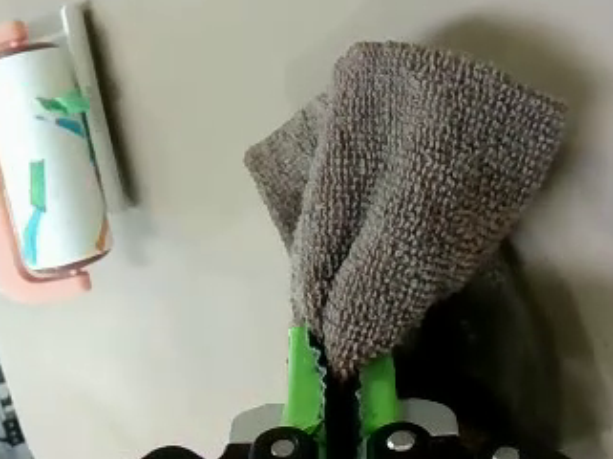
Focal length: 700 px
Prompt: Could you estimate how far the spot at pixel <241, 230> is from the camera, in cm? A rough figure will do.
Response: The depth is 26 centimeters.

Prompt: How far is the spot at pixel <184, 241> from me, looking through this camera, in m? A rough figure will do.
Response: 0.30 meters.

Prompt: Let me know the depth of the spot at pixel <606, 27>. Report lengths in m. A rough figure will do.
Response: About 0.14 meters from the camera.

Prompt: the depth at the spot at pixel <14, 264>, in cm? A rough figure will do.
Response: Around 31 centimeters.

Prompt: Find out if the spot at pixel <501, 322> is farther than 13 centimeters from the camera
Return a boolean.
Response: True

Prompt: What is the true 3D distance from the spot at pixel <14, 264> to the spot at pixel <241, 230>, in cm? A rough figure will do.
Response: Roughly 12 centimeters.

